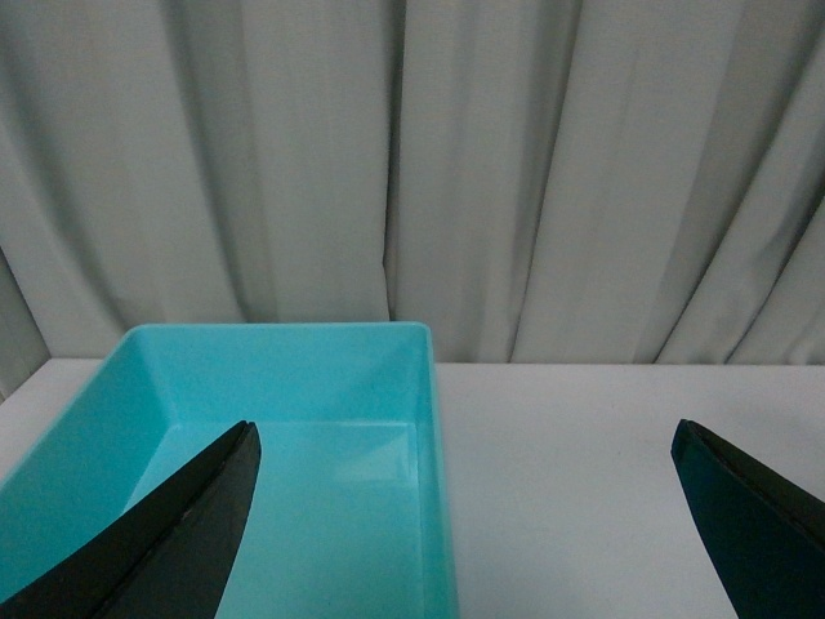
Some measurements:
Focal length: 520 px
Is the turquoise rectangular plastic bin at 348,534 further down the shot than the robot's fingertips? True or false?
True.

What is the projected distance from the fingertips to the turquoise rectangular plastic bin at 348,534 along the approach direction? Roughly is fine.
The turquoise rectangular plastic bin at 348,534 is 16cm ahead.

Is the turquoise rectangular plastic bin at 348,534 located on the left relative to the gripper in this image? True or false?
True

